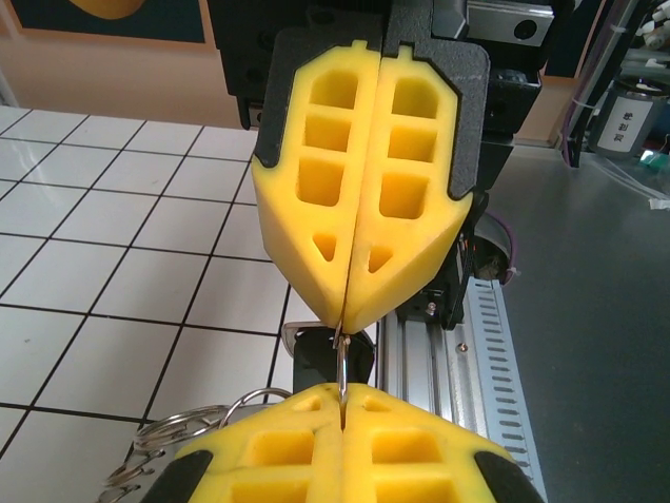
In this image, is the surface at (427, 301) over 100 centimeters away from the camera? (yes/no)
No.

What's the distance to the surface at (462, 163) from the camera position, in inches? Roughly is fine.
4 inches.

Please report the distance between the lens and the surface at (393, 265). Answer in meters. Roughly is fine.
Estimated at 0.09 meters.

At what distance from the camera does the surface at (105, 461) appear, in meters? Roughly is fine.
It's about 0.33 meters away.

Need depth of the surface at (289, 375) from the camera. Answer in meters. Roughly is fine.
It's roughly 0.39 meters from the lens.

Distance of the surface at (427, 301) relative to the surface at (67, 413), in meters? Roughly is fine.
Just about 0.35 meters.

